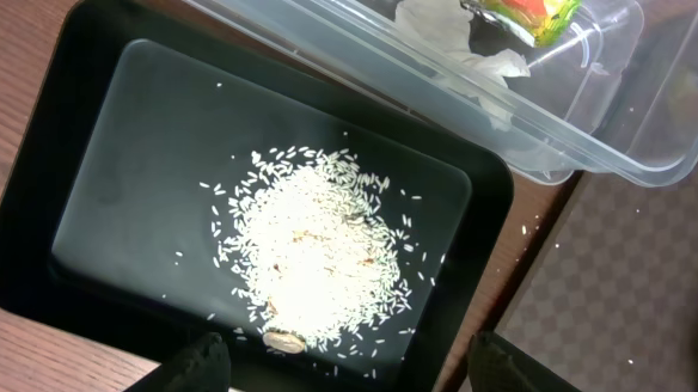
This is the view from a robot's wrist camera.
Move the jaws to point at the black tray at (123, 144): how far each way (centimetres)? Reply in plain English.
Needs 14.4 cm to the left and 0.4 cm up to point at the black tray at (123, 144).
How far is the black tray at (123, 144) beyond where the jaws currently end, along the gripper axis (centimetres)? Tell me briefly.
About 17.4 cm, forward only.
